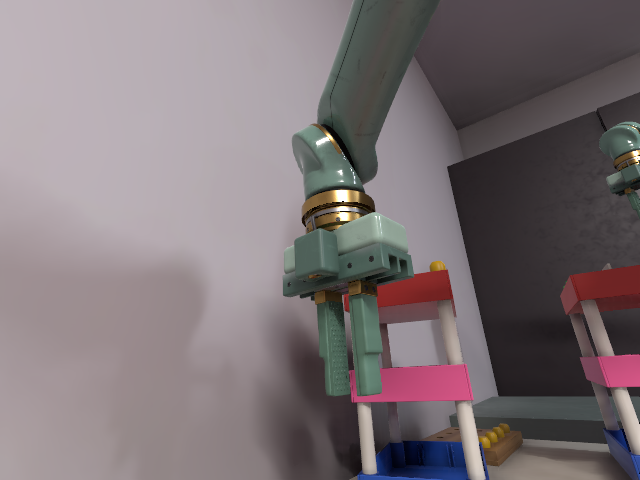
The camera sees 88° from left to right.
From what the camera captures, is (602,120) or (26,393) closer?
(26,393)

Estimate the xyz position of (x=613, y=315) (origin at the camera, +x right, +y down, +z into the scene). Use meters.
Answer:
(1.188, 0.306, 1.339)

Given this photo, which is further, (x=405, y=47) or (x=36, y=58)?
(x=36, y=58)

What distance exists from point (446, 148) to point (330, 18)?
1.33 metres

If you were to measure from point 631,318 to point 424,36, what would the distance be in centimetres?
173.6

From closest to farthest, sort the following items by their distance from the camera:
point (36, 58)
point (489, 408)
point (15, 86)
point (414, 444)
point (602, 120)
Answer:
point (15, 86)
point (36, 58)
point (414, 444)
point (489, 408)
point (602, 120)

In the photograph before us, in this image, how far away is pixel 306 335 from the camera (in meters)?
0.55

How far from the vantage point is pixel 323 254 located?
0.836ft

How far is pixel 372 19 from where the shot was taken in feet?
0.78

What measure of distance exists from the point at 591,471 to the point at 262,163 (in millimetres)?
706

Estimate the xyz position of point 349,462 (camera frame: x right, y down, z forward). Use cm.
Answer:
(5.0, 37.5, 55.7)

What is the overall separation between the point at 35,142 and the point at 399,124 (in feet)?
4.16

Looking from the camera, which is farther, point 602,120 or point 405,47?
point 602,120

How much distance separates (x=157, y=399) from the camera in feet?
1.12

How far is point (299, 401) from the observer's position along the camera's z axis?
501 mm

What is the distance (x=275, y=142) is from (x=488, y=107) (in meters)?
2.45

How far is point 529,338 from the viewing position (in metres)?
1.49

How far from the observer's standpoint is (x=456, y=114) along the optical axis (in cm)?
255.0

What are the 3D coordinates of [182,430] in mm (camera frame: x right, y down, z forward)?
(-147, 203, 353)

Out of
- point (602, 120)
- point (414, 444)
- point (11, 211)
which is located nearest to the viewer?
point (11, 211)

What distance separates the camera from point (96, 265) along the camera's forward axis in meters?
0.33

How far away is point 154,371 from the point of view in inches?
13.60

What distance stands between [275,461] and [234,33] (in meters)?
0.70
